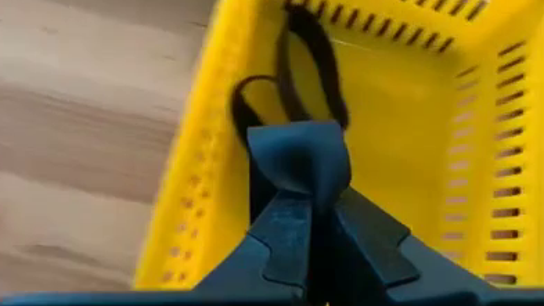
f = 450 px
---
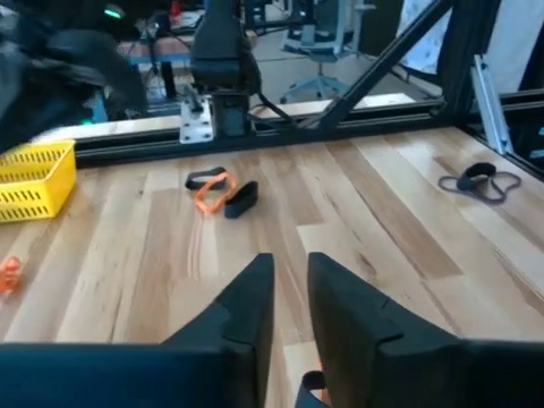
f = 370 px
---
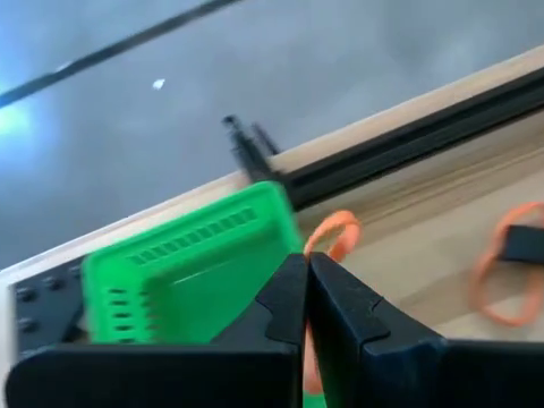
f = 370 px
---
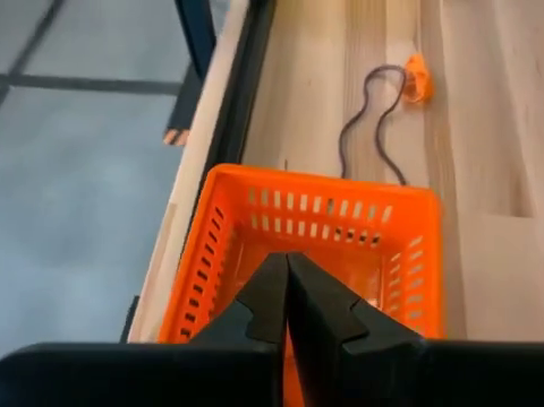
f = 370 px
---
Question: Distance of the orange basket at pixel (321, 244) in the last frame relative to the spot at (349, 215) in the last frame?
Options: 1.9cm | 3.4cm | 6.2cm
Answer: 3.4cm

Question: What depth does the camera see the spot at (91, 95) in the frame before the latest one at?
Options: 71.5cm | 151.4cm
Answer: 151.4cm

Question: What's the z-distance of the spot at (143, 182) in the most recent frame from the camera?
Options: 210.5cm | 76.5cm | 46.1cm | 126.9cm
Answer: 126.9cm

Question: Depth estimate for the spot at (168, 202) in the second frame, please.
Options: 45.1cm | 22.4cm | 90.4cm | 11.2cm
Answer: 45.1cm

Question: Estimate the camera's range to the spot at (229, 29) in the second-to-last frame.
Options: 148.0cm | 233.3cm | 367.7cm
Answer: 148.0cm

